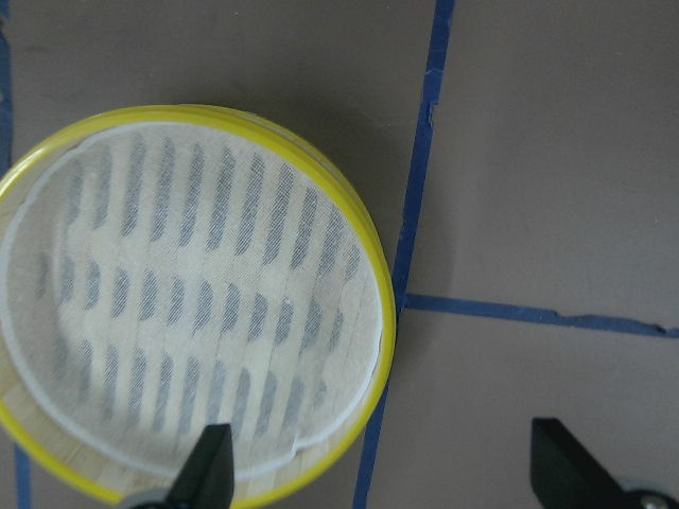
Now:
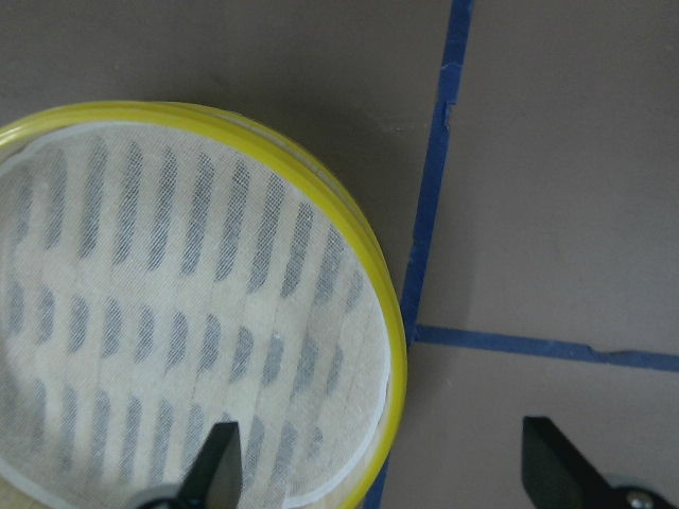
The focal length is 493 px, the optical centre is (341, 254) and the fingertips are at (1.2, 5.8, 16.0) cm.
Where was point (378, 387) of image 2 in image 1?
[372, 343]
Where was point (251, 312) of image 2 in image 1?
[266, 281]
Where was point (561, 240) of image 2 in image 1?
[530, 219]
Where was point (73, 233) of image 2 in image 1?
[117, 215]
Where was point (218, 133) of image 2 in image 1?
[239, 130]
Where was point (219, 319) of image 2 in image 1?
[238, 287]
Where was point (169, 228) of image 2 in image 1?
[197, 210]
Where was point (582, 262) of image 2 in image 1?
[548, 238]
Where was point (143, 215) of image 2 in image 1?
[176, 200]
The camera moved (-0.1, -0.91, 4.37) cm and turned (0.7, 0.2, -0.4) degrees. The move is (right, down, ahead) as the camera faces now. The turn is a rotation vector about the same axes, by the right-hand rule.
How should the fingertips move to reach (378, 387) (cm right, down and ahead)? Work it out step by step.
Same point in image 1: (372, 343)
Lens distortion: small
Without the rotation = (372, 343) rotated by (-0.7, -0.2, 0.4) degrees = (370, 349)
Disparity in y = 349 − 387 = -38 px
Pixels from centre = 349 − 254 = 95 px
Depth = (focal length × move down − pixels from centre × move ahead) ÷ disparity = (493 × (-0.91) − 95 × 4.37) ÷ (-38) = (-448.63 − 415.15) ÷ (-38) = -863.78 ÷ (-38) = 22.7 cm
Right of the camera = (x − centre x) × depth ÷ focal length = (378 − 341) × 22.7 ÷ 493 = 1.7 cm
Down from the camera = (y − centre y) × depth ÷ focal length = (387 − 254) × 22.7 ÷ 493 = 6.1 cm
Offset = (right, down, depth) − fingertips = (1.7, 6.1, 22.7) − (1.2, 5.8, 16.0) = (0.5, 0.3, 6.7) cm
Between the fingers? no
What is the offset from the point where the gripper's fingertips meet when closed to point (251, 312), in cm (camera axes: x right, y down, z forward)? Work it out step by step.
Same point in image 1: (266, 281)
Lens distortion: small
Without the rotation = (266, 281) rotated by (-0.7, -0.2, 0.4) degrees = (264, 287)
Disparity in y = 287 − 312 = -25 px
Pixels from centre = 287 − 254 = 33 px
Depth = (focal length × move down − pixels from centre × move ahead) ÷ disparity = (493 × (-0.91) − 33 × 4.37) ÷ (-25) = (-448.63 − 144.21) ÷ (-25) = -592.84 ÷ (-25) = 23.7 cm
Right of the camera = (x − centre x) × depth ÷ focal length = (251 − 341) × 23.7 ÷ 493 = -4.3 cm
Down from the camera = (y − centre y) × depth ÷ focal length = (312 − 254) × 23.7 ÷ 493 = 2.8 cm
Offset = (right, down, depth) − fingertips = (-4.3, 2.8, 23.7) − (1.2, 5.8, 16.0) = (-5.5, -3.0, 7.7) cm
Between the fingers? no
